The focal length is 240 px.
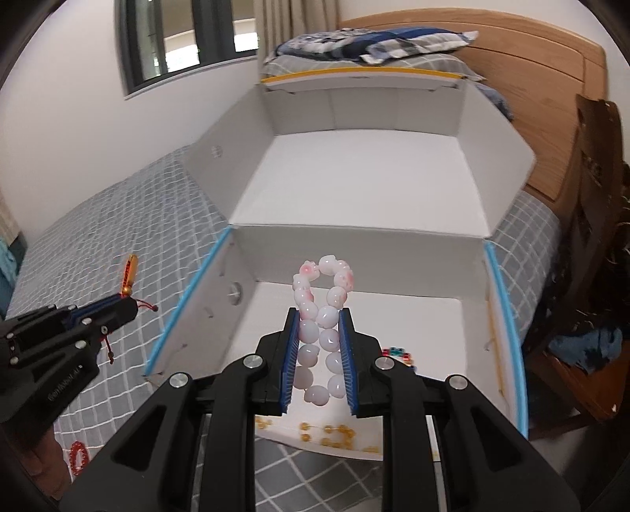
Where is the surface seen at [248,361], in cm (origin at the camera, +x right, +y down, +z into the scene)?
(-2.5, 3.6, 7.4)

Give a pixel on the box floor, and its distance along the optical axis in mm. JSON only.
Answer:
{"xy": [433, 327], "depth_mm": 294}

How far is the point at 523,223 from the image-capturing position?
1.336 ft

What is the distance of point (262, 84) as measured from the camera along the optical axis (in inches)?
12.93

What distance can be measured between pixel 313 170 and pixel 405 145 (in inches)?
6.05

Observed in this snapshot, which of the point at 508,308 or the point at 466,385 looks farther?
the point at 508,308

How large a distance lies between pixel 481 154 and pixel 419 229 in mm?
148

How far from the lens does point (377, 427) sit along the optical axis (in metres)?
0.215

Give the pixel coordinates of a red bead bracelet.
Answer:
[79, 461]

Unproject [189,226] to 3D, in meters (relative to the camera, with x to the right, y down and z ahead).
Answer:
(-0.346, -0.079, 0.568)

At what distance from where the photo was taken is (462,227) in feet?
0.812

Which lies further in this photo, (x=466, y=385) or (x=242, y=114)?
(x=242, y=114)

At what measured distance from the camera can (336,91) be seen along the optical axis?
1.077 ft

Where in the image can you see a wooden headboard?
[551,79]

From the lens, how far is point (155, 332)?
0.318 m

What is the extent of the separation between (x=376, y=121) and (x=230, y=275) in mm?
340

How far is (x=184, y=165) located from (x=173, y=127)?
0.992 metres

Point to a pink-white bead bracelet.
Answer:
(321, 310)

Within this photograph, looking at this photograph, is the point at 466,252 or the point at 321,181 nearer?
the point at 466,252

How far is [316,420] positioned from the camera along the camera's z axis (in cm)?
22.9

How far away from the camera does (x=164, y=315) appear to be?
34.3 centimetres
